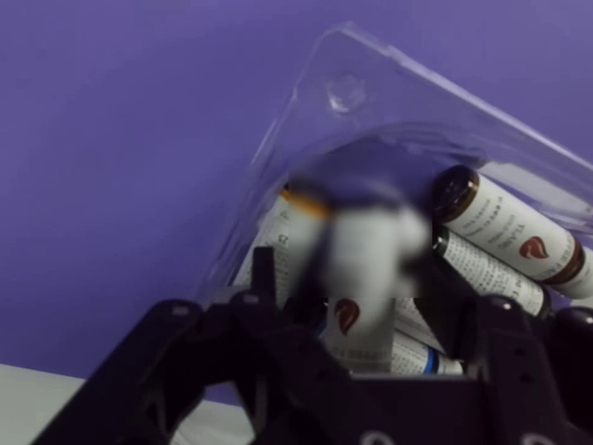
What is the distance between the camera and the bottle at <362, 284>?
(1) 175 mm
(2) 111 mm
1
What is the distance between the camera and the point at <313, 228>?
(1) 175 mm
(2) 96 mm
1
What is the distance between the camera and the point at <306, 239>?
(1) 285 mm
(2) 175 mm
2
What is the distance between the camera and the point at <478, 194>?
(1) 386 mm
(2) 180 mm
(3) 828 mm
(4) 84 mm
2
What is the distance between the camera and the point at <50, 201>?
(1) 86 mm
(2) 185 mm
2
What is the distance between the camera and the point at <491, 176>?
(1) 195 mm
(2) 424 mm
1
